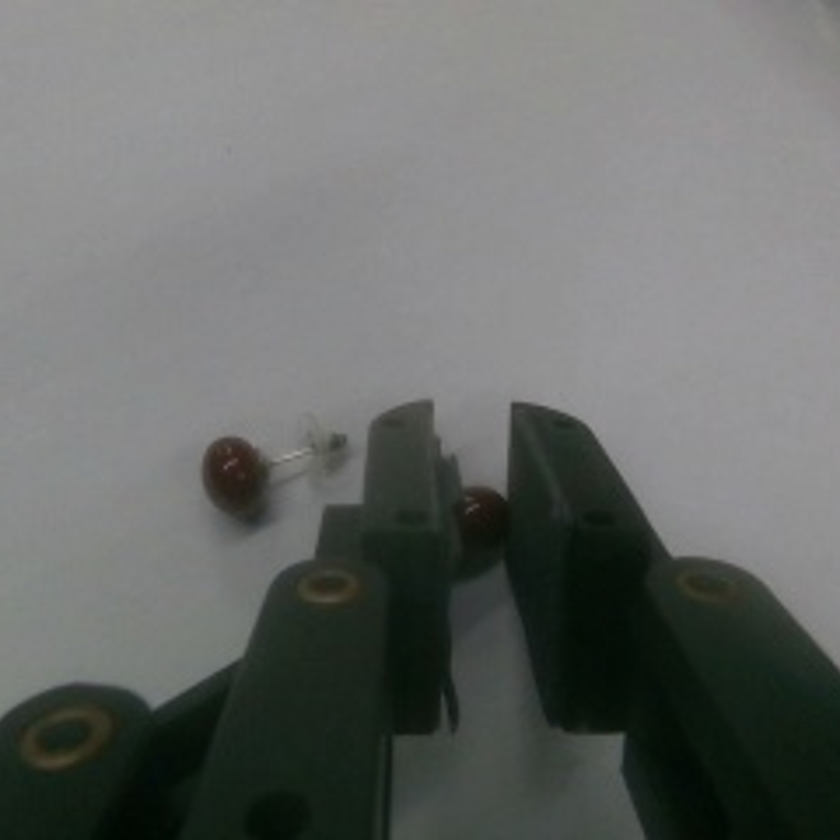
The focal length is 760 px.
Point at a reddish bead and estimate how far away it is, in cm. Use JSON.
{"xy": [232, 470], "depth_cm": 10.6}
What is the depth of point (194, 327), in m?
0.127
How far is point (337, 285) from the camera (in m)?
0.131
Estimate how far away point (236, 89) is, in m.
0.150
